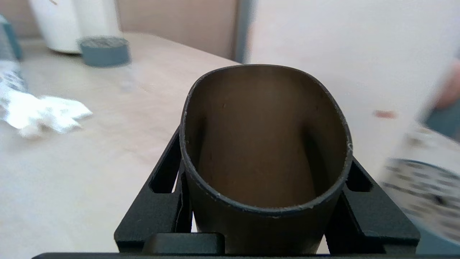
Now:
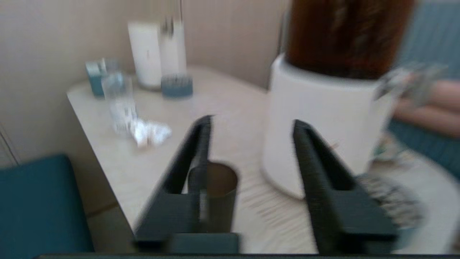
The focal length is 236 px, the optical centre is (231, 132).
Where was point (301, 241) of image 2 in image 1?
out of view
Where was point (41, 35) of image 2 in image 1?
out of view
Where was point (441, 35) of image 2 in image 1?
out of view
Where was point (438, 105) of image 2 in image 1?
hidden
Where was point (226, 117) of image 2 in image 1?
[178, 88]
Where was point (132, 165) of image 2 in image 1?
[4, 169]
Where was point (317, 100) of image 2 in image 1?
[375, 10]
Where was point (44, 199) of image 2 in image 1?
out of view
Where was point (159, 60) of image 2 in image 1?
[73, 10]
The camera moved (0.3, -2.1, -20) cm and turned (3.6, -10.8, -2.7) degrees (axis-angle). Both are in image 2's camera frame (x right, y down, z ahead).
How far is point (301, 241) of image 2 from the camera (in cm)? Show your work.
Same point in image 1: out of view, so can't triangulate
Estimated depth ~ 37.8 cm
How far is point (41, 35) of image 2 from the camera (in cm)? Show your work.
Same point in image 1: out of view, so can't triangulate
Estimated depth ~ 85.4 cm
